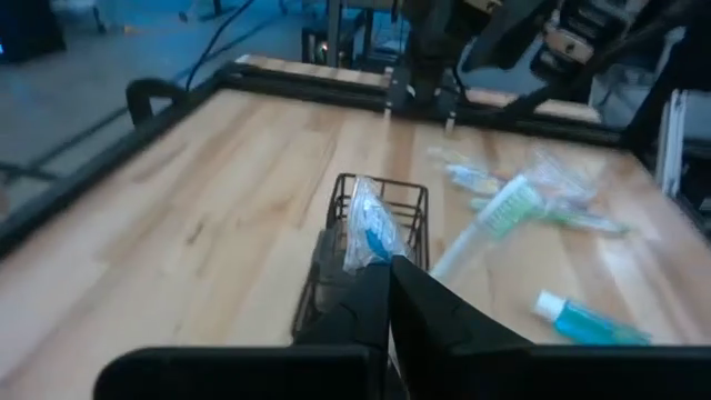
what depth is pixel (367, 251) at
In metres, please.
Roughly 0.105 metres.
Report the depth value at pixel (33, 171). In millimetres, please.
Roughly 1774 millimetres.
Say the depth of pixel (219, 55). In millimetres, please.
Roughly 3201 millimetres.
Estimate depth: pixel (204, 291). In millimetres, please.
Roughly 319 millimetres.
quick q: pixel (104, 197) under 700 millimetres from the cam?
Yes.
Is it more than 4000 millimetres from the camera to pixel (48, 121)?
No.
